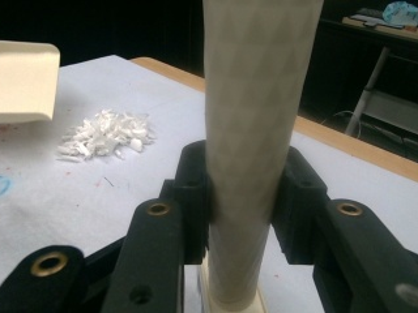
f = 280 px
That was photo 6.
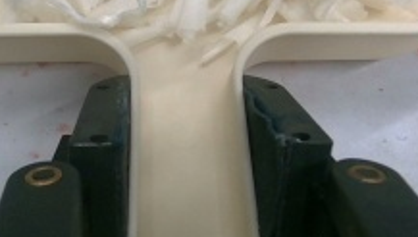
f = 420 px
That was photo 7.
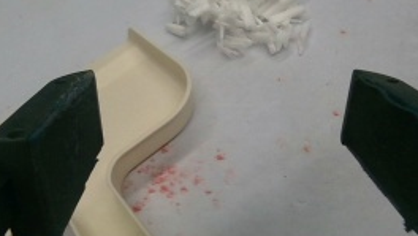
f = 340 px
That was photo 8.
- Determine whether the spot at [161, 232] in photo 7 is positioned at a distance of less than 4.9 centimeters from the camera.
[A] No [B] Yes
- A
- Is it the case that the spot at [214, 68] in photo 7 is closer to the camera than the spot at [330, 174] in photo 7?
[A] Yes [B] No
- B
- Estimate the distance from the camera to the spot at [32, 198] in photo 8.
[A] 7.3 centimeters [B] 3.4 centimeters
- A
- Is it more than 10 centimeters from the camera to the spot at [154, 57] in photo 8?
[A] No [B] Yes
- B
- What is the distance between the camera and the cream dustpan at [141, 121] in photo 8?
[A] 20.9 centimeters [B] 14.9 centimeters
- A
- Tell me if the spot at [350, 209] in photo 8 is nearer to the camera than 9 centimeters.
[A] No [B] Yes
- A
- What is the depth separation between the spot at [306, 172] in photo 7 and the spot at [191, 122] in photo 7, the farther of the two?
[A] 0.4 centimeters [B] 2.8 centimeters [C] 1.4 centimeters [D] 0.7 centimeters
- B
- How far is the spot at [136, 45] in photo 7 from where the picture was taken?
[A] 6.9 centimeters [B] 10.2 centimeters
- B
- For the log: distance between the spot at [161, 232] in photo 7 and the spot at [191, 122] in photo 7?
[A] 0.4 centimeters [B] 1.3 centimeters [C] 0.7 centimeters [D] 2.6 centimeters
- D
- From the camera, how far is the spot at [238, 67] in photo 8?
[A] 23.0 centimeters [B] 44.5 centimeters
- A
